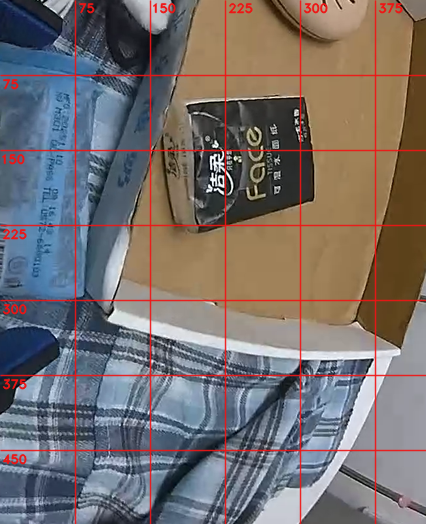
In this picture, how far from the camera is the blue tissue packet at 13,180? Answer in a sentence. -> Along the camera's viewing axis, the blue tissue packet at 13,180 is 100 millimetres out.
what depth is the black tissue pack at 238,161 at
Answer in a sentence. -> The black tissue pack at 238,161 is at a depth of 148 millimetres.
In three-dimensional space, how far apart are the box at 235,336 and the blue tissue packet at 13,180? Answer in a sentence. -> As the crow flies, the box at 235,336 to the blue tissue packet at 13,180 is 93 millimetres.
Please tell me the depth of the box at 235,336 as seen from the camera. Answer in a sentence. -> Measured from the camera, the box at 235,336 is 147 millimetres away.
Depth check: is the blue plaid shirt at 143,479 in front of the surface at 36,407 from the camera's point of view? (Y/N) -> N
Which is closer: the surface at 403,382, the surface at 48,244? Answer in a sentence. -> For the surface at 403,382 versus the surface at 48,244, closer to the camera is the surface at 48,244.
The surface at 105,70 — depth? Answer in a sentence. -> The camera sees the surface at 105,70 at a depth of 134 millimetres.
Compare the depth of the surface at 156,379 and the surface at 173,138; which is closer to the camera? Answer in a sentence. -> In the comparison between the surface at 156,379 and the surface at 173,138, the closer to the camera is the surface at 173,138.
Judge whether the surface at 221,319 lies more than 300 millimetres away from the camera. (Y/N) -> N
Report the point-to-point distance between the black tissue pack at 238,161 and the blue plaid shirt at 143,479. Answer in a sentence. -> A straight line from the black tissue pack at 238,161 to the blue plaid shirt at 143,479 would be 157 millimetres long.
